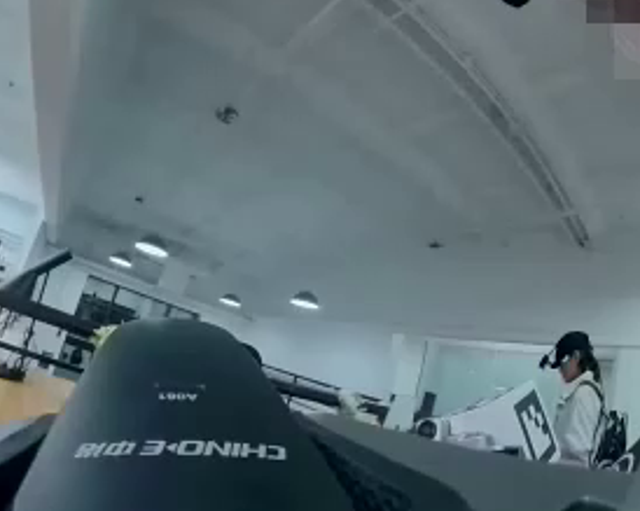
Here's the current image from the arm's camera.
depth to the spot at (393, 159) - 404 cm
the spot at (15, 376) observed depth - 84 cm
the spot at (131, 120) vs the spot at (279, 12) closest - the spot at (279, 12)
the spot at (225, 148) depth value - 406 cm
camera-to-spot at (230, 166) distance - 436 cm
